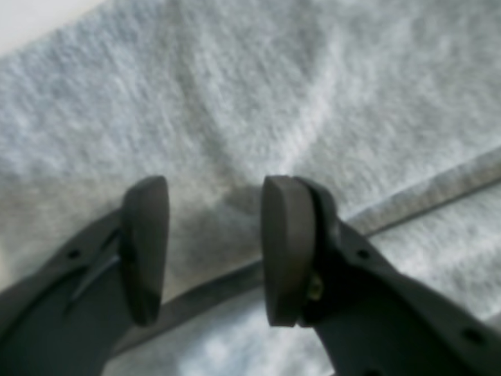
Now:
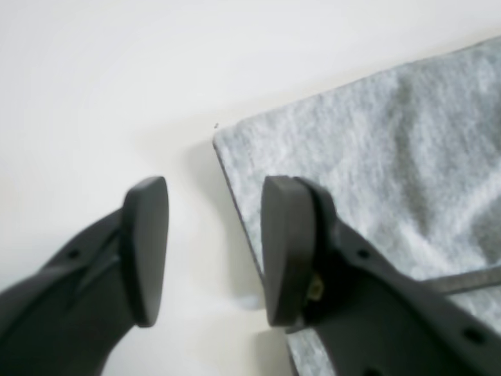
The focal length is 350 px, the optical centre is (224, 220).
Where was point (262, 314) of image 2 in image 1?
hidden
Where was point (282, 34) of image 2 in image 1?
out of view
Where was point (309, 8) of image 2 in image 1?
out of view
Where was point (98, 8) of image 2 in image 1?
out of view
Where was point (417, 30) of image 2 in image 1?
out of view
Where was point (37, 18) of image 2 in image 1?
out of view
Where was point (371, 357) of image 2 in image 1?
on the gripper
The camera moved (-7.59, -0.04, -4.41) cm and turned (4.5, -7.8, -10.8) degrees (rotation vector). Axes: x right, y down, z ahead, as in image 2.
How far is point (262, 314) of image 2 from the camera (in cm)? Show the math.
Match in image 1: hidden, so can't triangulate
Depth ≈ 18.5 cm
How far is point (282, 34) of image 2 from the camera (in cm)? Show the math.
Match in image 1: out of view, so can't triangulate
Depth ≈ 18.9 cm
